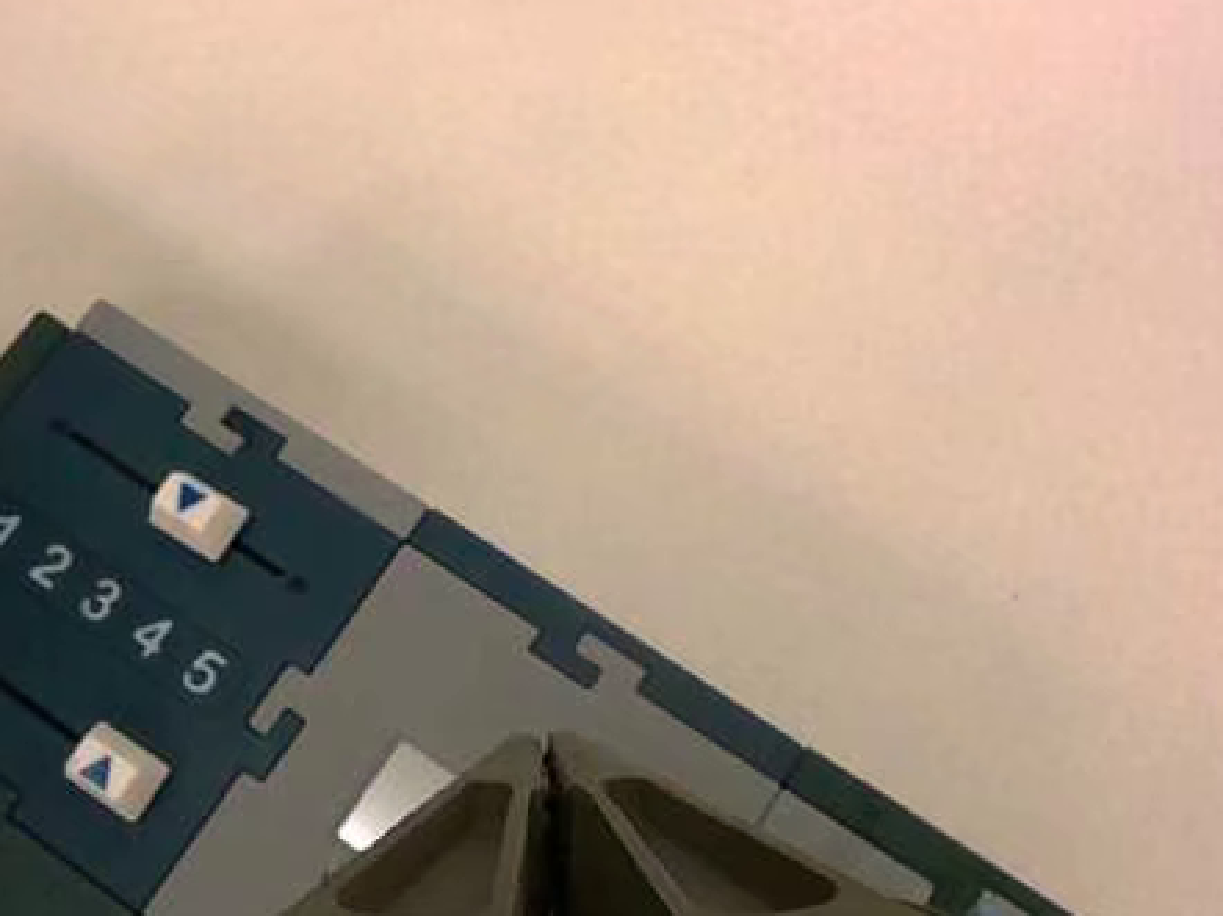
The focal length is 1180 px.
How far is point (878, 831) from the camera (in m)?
0.247
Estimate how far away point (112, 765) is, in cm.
24.3
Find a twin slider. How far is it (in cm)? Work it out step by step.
Location: (120, 776)
Endpoints: (76, 745), (154, 797)
Size in the image = √((154 - 76)² + (797 - 745)²) = 94 px
Actual size ≈ 1.9 cm
Depth = focal length × actual size / size in the image = 1180 × 1.9 / 94 = 23.9 cm
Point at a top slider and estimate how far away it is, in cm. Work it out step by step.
Location: (203, 516)
Endpoints: (158, 490), (233, 538)
Size in the image = √((233 - 158)² + (538 - 490)²) = 89 px
Actual size ≈ 1.9 cm
Depth = focal length × actual size / size in the image = 1180 × 1.9 / 89 = 25.2 cm
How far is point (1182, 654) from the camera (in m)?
0.338
